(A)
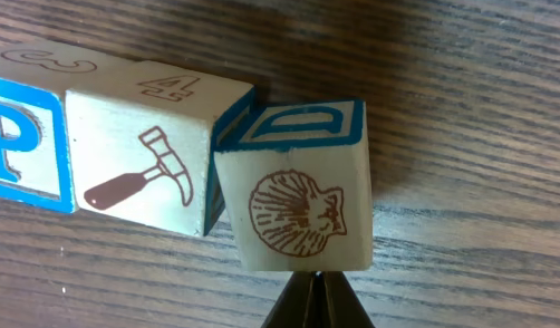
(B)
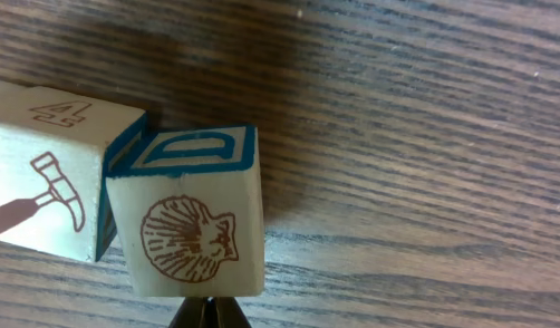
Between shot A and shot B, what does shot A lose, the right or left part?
Right
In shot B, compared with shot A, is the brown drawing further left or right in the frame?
Left
